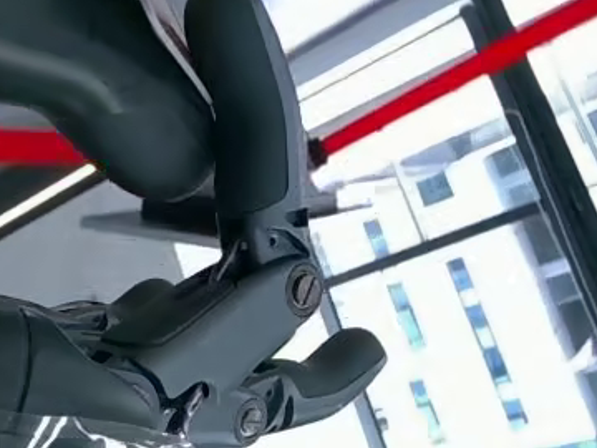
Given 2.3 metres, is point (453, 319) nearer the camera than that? No
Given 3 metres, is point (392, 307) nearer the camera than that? No
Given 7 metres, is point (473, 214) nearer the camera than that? Yes
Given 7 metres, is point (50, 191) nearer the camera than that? Yes
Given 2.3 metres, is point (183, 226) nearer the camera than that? Yes
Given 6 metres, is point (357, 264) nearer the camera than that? Yes
